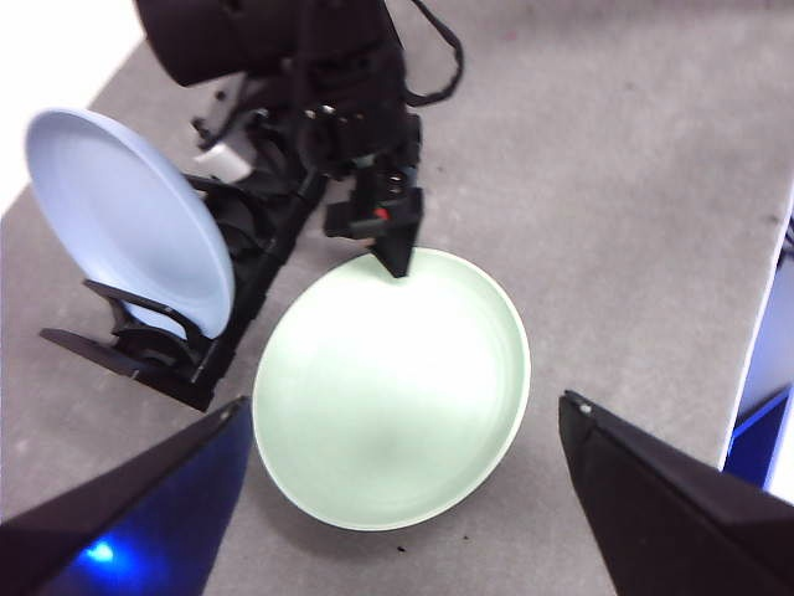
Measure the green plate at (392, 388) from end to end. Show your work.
True size: about 19.9 cm
Edges: (285, 494), (495, 284)
Apparent size = sqrt((495 - 285)^2 + (494 - 284)^2) = 297 px
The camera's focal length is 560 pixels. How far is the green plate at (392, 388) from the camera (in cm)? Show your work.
Distance = focal length * true size / apparent size = 560 * 19.9 / 297 = 37.5 cm
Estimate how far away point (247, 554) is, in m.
0.39
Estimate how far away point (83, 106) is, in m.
0.72
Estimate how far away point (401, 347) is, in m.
0.41
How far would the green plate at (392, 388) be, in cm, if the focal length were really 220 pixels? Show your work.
Distance = focal length * true size / apparent size = 220 * 19.9 / 297 = 14.7 cm
